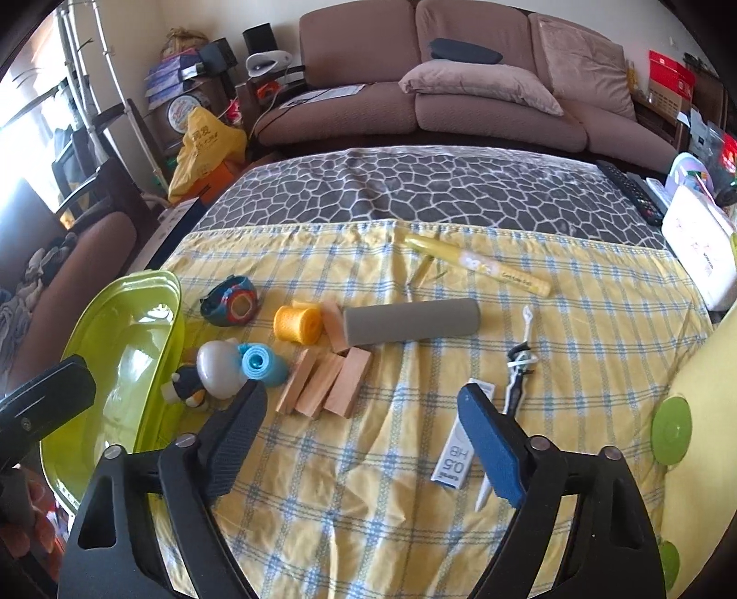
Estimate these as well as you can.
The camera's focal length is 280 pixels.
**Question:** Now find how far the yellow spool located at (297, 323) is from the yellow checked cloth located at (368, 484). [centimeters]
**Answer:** Approximately 12.4 centimeters.

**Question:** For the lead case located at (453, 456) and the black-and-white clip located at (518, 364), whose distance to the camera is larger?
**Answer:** The black-and-white clip.

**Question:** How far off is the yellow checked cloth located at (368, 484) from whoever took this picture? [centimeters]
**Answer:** Approximately 15.2 centimeters.

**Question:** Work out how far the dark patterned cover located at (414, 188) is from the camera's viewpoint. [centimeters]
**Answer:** Approximately 35.1 centimeters.

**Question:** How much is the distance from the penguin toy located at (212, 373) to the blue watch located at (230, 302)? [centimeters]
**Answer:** Approximately 7.2 centimeters.

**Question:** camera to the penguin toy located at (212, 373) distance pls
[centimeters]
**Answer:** Approximately 18.6 centimeters.

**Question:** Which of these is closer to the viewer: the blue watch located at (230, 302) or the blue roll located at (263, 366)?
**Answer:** The blue roll.

